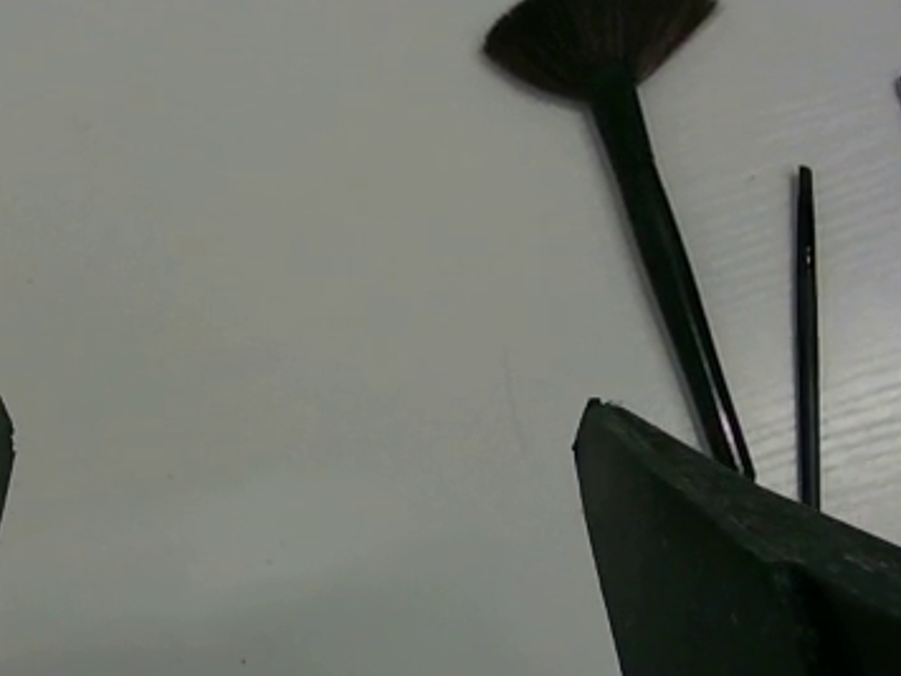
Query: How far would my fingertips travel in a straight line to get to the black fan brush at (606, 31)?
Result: 25.1 cm
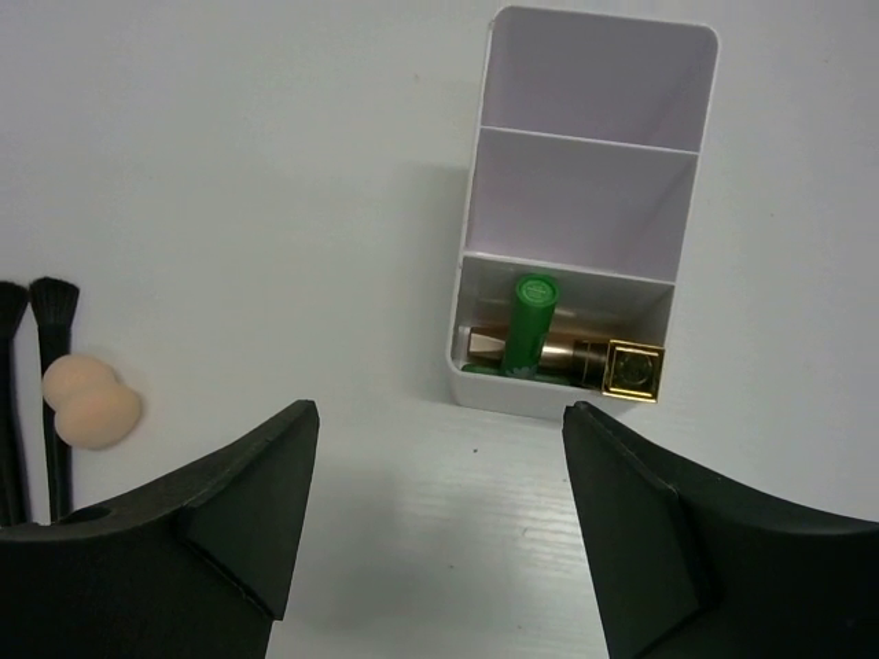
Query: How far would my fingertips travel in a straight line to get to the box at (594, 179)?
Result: 15.3 cm
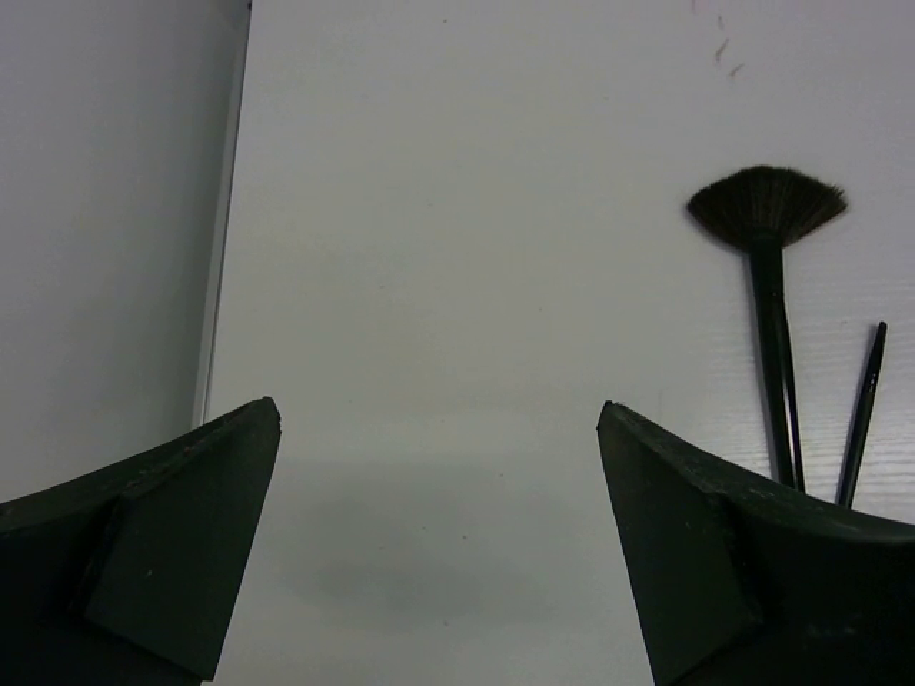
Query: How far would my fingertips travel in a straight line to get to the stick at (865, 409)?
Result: 24.6 cm
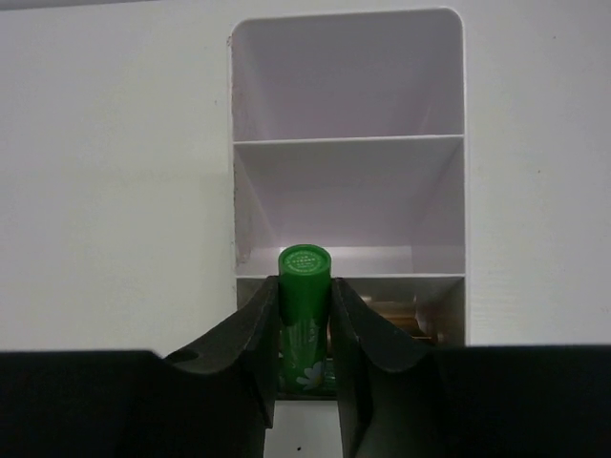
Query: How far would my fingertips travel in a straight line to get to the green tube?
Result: 1.7 cm
